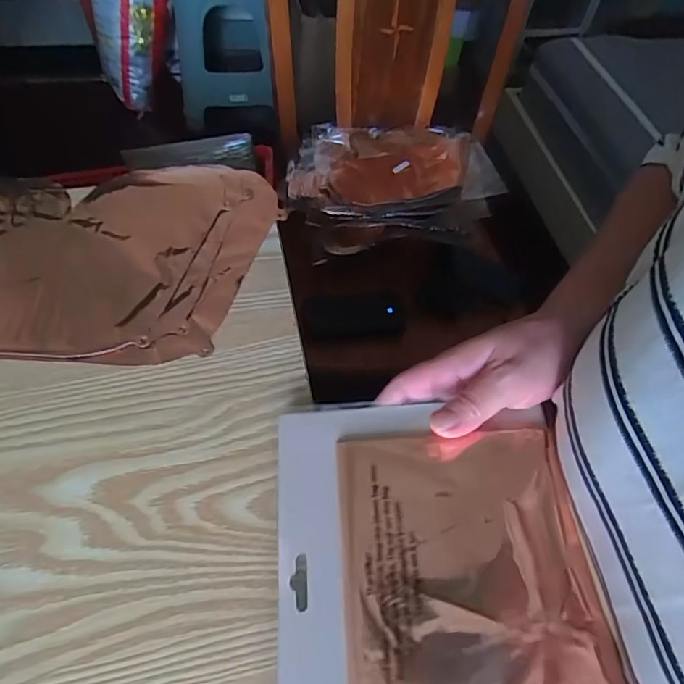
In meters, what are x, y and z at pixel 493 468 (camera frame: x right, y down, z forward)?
(0.086, 0.072, 0.278)

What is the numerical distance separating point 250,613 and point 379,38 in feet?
2.788

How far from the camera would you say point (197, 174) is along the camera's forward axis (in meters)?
0.477

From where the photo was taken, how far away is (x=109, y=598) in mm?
271

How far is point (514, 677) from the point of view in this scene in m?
0.225

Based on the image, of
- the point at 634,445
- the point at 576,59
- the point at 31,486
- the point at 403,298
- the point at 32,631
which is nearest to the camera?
the point at 634,445

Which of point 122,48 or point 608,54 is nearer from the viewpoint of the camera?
point 608,54

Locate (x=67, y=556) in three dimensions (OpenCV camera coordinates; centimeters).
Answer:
(-15.8, 12.4, 28.1)

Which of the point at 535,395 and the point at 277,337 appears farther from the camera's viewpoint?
the point at 277,337

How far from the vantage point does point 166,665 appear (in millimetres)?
256

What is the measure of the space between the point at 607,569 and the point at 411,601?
9.3 centimetres

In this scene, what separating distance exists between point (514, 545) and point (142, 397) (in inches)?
9.96

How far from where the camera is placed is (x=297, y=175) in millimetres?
842

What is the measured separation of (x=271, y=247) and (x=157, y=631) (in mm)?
286

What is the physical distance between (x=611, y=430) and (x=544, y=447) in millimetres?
68

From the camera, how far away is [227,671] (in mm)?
255

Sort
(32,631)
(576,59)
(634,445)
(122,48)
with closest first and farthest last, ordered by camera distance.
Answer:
1. (634,445)
2. (32,631)
3. (576,59)
4. (122,48)

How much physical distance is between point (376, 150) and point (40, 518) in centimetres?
77.2

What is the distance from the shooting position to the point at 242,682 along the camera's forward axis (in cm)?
25.3

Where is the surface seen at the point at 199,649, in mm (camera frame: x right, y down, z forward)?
(-76, 164, 260)

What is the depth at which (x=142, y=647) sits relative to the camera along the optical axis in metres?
0.259

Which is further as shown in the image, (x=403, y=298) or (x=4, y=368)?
(x=403, y=298)

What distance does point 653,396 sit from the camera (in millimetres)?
203
